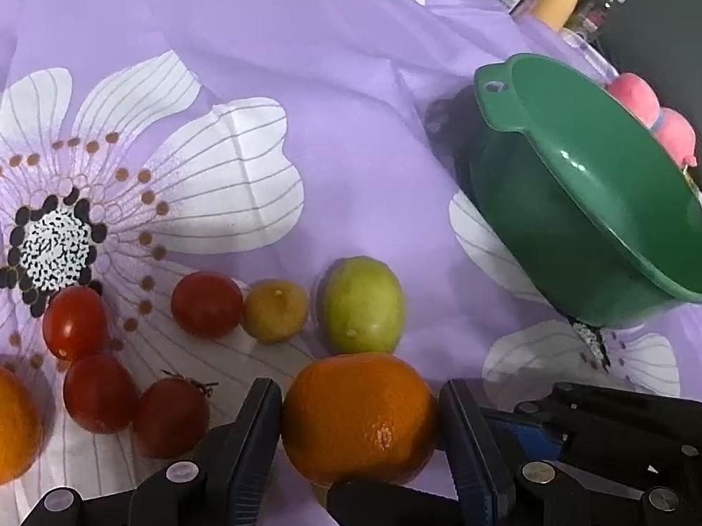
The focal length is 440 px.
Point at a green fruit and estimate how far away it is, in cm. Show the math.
Position in the image: (363, 304)
Opposite edges: (316, 306), (405, 304)
Size in the image = √((405 − 316)² + (306 − 304)²) = 89 px
Actual size ≈ 3.6 cm
Depth = focal length × actual size / size in the image = 440 × 3.6 / 89 = 17.8 cm
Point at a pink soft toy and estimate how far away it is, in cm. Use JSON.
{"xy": [657, 111], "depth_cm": 49.9}
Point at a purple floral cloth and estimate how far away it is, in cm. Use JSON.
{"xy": [224, 41], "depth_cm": 25.4}
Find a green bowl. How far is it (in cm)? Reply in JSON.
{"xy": [593, 190], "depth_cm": 32.9}
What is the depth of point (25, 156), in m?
0.137
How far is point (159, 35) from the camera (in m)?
0.220
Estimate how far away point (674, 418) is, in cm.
12.3
